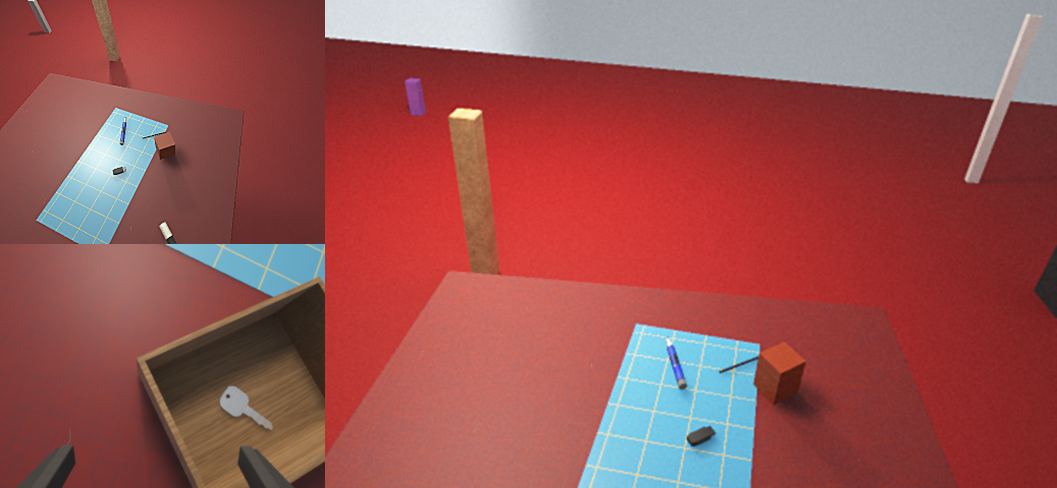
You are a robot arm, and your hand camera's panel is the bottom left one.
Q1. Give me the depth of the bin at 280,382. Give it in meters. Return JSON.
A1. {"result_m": 0.187}

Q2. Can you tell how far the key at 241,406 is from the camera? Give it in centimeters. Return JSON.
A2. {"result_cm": 17.5}

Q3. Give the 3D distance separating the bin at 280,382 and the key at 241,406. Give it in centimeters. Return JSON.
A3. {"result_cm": 4.8}

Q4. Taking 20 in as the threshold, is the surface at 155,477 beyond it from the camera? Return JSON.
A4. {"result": false}

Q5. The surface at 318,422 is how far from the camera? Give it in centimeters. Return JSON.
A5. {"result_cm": 16.9}

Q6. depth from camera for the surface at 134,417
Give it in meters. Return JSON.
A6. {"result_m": 0.169}

